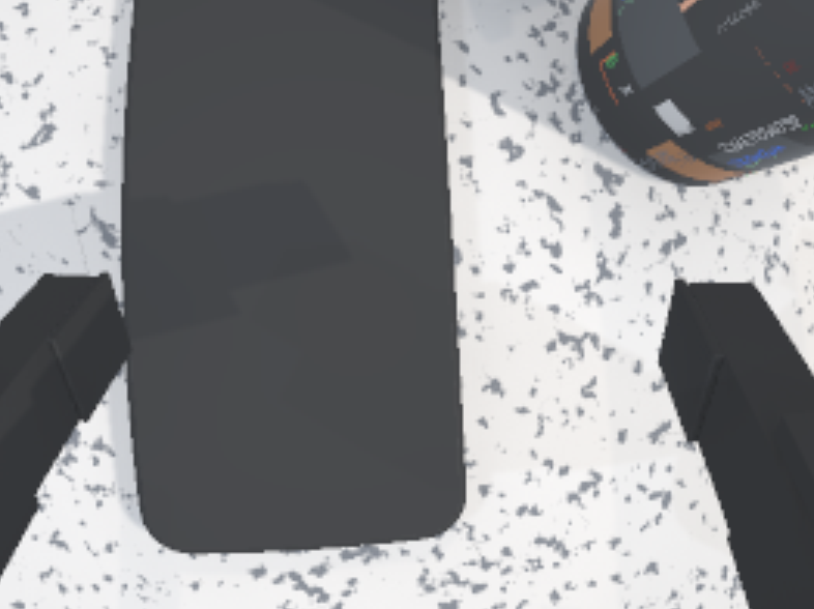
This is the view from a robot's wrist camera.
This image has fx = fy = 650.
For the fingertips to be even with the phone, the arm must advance 42 mm.
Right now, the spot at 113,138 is 88 mm from the gripper tips.
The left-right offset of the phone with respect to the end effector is 25 mm to the left.
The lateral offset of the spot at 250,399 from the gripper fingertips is 32 mm to the left.
